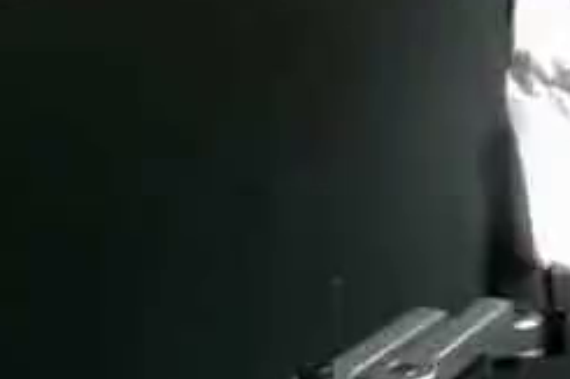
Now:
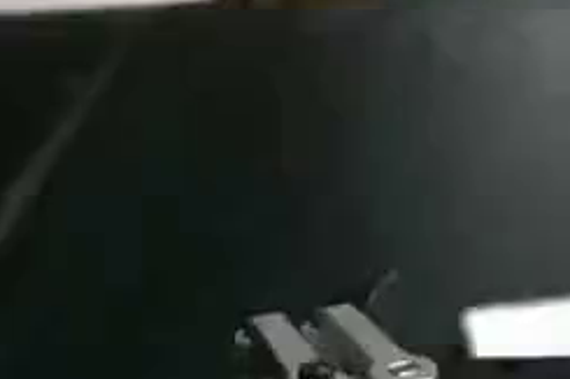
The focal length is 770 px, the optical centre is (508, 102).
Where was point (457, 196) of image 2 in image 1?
[479, 49]
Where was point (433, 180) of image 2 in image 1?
[457, 33]
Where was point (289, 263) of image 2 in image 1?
[289, 63]
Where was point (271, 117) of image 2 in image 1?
out of view
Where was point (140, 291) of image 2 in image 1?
[126, 55]
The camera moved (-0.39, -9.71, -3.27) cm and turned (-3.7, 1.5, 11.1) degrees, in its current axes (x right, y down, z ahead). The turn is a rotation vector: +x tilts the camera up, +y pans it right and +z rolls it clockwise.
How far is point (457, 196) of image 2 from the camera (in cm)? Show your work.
Match in image 1: (479, 49)
Lens distortion: small
Corrected for the turn = (479, 49) rotated by (3.7, -1.5, -11.1) degrees = (444, 8)
Disparity in y = 8 - 196 = -188 px
Pixels from centre = 8 - 102 = -94 px
Depth = (focal length × move down - pixels from centre × move ahead) / disparity = (770 × (-9.71) - (-94) × (-3.27)) / (-188) = (-7476.7 - 307.38) / (-188) = -7784.08 / (-188) = 41.4 cm
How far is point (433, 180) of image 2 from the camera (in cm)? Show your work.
Match in image 1: (457, 33)
Lens distortion: small
Corrected for the turn = (457, 33) rotated by (3.7, -1.5, -11.1) degrees = (419, -4)
Disparity in y = -4 - 180 = -184 px
Pixels from centre = -4 - 102 = -106 px
Depth = (focal length × move down - pixels from centre × move ahead) / disparity = (770 × (-9.71) - (-106) × (-3.27)) / (-184) = (-7476.7 - 346.62) / (-184) = -7823.32 / (-184) = 42.5 cm
